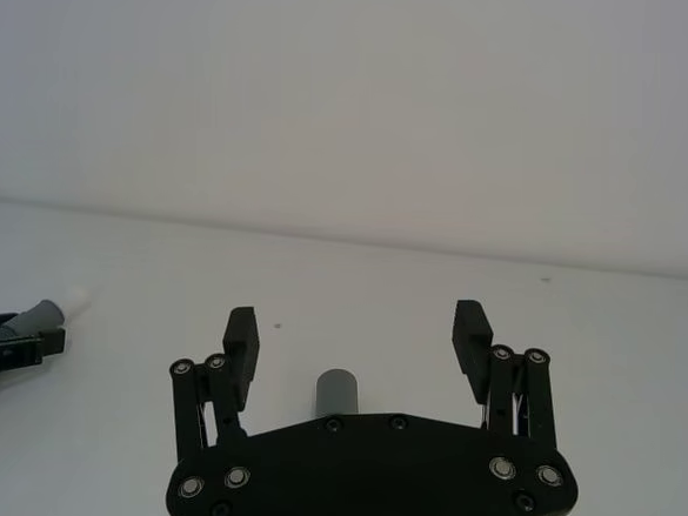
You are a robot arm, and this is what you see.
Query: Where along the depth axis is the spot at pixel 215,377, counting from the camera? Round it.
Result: As far as I can tell, the spot at pixel 215,377 is 14 cm from the camera.
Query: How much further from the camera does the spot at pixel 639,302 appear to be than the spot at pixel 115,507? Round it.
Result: Relative to the spot at pixel 115,507, the spot at pixel 639,302 is further back by 19 cm.
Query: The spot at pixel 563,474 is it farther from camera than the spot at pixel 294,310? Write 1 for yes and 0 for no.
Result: 0
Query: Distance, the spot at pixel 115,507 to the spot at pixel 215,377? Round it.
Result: The estimated distance from the spot at pixel 215,377 to the spot at pixel 115,507 is 17 cm.
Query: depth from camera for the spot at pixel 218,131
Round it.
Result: The distance from the camera to the spot at pixel 218,131 comes out to 47 cm.
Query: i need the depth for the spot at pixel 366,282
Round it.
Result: Measured from the camera, the spot at pixel 366,282 is 45 cm away.
